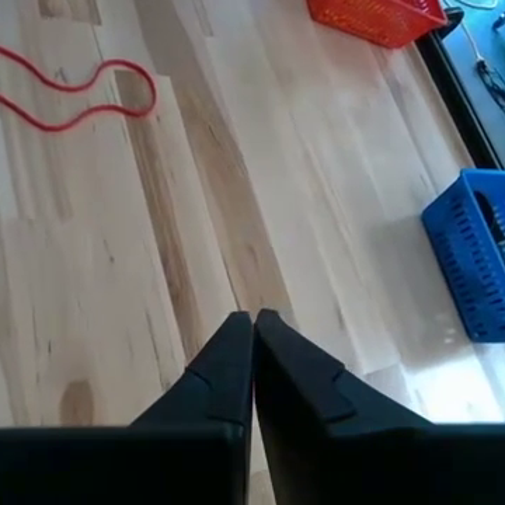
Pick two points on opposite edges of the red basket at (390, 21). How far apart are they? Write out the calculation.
Real size ≈ 13.1 cm
Opposite edges: (321, 23), (443, 23)
Size in the image = 443 − 321 = 122 px
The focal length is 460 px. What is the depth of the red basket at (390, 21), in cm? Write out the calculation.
Depth = focal length × real size ÷ size in the image = 460 × 13.1 ÷ 122 = 49.4 cm
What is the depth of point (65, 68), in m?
0.30
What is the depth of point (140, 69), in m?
0.33
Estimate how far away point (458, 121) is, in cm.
52.2
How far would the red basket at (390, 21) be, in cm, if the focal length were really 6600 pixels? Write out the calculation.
Depth = focal length × real size ÷ size in the image = 6600 × 13.1 ÷ 122 = 708.7 cm
